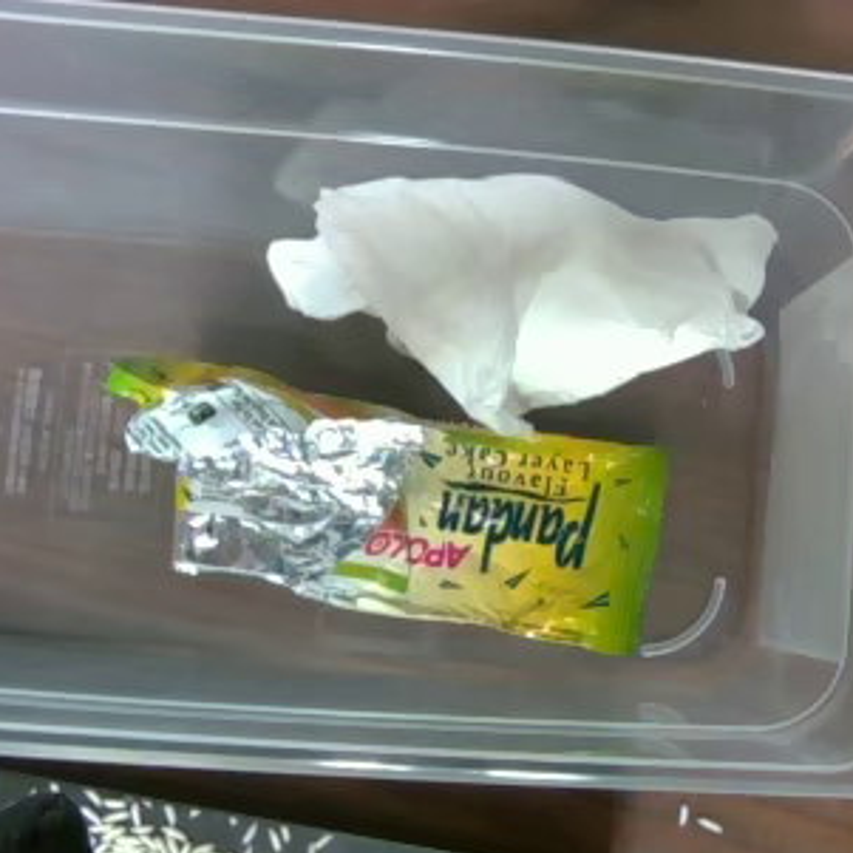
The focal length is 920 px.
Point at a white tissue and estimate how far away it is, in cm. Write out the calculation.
Position in the image: (548, 296)
Edges: (290, 304), (749, 304)
Apparent size = 749 - 290 = 459 px
Actual size ≈ 10.9 cm
Distance = focal length * actual size / apparent size = 920 * 10.9 / 459 = 21.8 cm
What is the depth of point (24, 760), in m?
0.246
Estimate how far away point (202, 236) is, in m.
0.259
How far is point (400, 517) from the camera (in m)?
0.238
